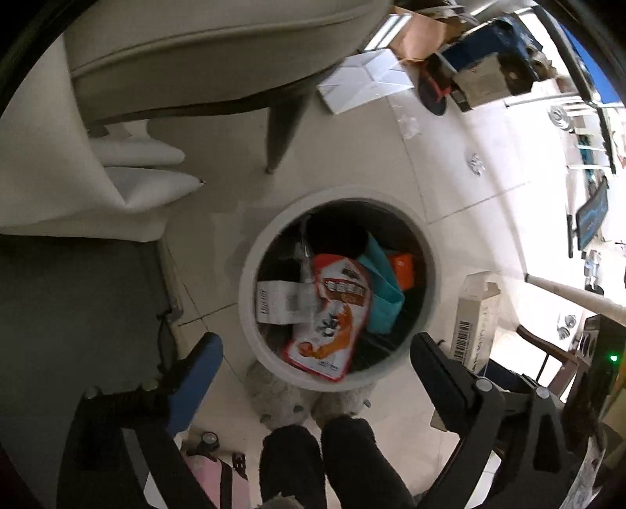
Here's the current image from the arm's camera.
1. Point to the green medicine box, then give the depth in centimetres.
There isn't a green medicine box in this view.
2. Is the gap between the camera and the chair leg at <279, 129> smaller than 30 cm? (Y/N)
Y.
3. In terms of distance to the camera, which is greater: pixel <382, 257> or pixel <436, 159>?
Pixel <436, 159>.
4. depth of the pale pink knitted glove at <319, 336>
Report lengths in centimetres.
I can't see the pale pink knitted glove here.
5. At which pixel can you see the teal packet, and how far away, in centimetres?
<385, 290>, 28.9 cm
6. Estimate depth: pixel <142, 155>. Report lengths in centimetres.
19.9 cm.
